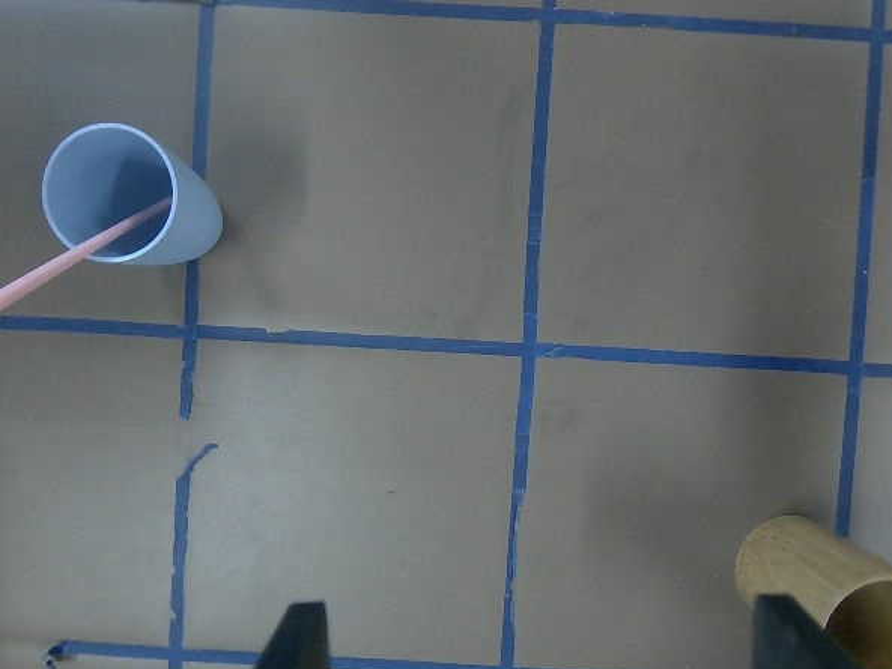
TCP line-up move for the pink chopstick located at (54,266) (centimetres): left 23.9 and up 8.4
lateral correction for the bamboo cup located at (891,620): right
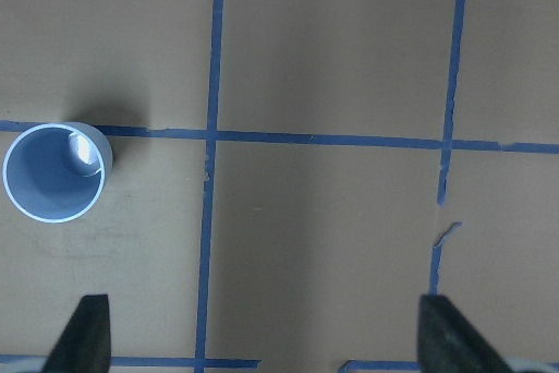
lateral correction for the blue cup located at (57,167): left
